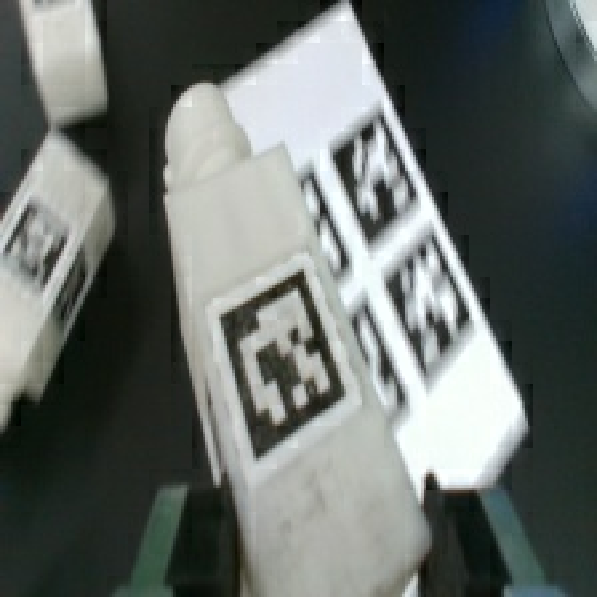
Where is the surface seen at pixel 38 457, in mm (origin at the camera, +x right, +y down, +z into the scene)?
(-123, 43, 197)

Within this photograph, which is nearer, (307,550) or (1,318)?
(307,550)

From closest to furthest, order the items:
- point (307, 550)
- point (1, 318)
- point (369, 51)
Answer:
point (307, 550) < point (1, 318) < point (369, 51)

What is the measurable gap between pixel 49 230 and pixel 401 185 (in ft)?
0.679

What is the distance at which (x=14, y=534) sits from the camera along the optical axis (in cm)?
18.9

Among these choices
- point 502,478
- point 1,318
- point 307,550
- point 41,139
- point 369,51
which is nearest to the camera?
point 307,550

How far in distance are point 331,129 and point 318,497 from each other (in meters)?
0.216

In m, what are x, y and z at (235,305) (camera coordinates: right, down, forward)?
(-0.015, 0.001, 0.093)

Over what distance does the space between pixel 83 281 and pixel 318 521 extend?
174 millimetres

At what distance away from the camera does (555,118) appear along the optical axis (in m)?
0.347

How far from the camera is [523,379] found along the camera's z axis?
286mm

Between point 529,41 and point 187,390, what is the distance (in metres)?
0.321

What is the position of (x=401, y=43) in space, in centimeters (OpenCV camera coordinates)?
(7.3, -10.4, 31.3)

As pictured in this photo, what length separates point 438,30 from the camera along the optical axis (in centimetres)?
32.7

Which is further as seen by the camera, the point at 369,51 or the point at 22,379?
the point at 369,51

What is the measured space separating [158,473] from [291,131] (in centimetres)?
14.0

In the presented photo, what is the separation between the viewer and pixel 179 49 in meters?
0.259

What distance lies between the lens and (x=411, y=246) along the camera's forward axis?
11.01 inches

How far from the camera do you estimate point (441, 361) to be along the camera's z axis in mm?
269

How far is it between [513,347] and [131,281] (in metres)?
0.244

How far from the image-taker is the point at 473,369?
275 mm

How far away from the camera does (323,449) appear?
0.084 meters

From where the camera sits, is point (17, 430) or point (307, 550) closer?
point (307, 550)
